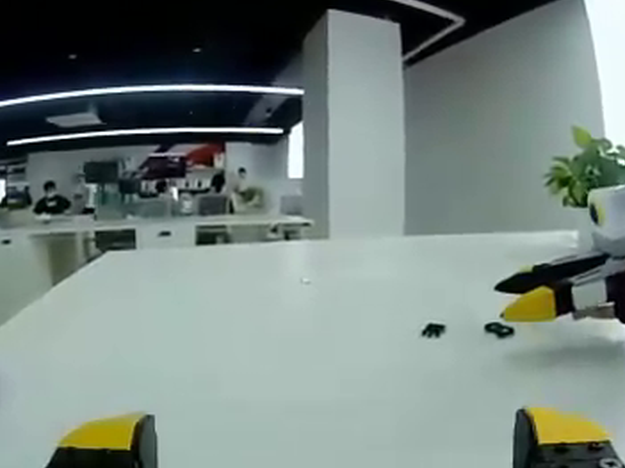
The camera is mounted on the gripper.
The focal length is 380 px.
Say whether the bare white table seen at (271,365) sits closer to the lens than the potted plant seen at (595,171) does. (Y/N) Y
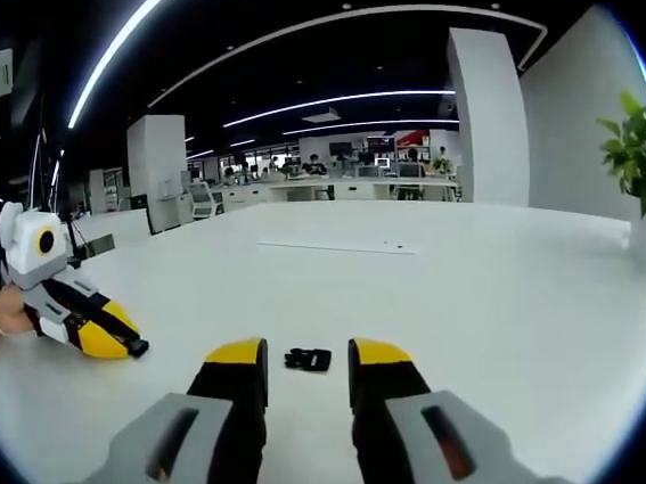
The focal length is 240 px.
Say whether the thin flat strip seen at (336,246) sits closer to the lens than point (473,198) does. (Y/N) Y
